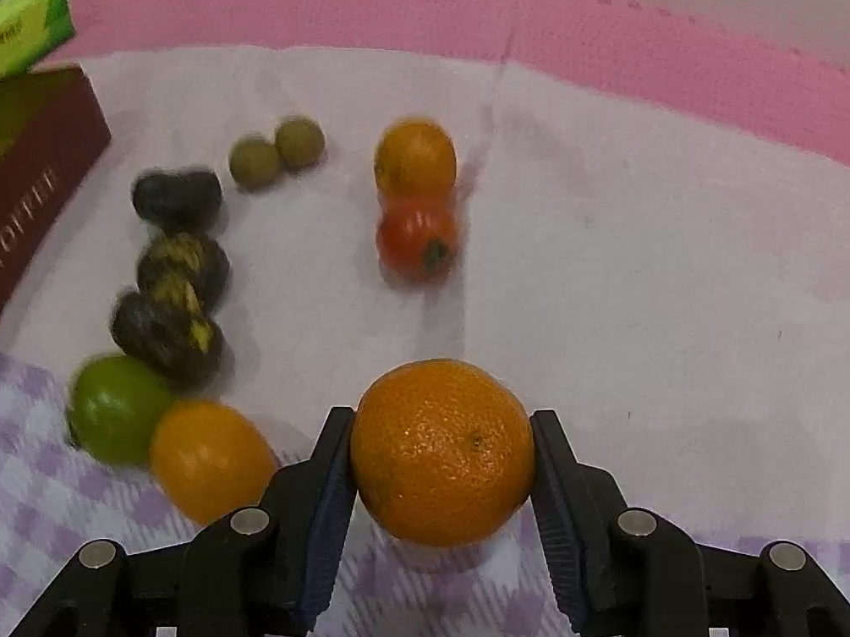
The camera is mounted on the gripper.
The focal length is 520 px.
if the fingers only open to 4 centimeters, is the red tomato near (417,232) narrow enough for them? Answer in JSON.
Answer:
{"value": true}
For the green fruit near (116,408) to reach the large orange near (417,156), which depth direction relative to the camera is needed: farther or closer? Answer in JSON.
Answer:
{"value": "farther"}
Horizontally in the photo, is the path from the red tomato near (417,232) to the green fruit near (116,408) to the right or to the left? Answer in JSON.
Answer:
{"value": "left"}
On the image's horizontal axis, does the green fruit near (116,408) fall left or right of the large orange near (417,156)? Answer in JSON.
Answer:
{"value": "left"}
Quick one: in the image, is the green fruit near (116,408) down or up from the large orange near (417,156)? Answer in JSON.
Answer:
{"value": "down"}
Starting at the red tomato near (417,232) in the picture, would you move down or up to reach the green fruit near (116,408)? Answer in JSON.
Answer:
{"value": "down"}
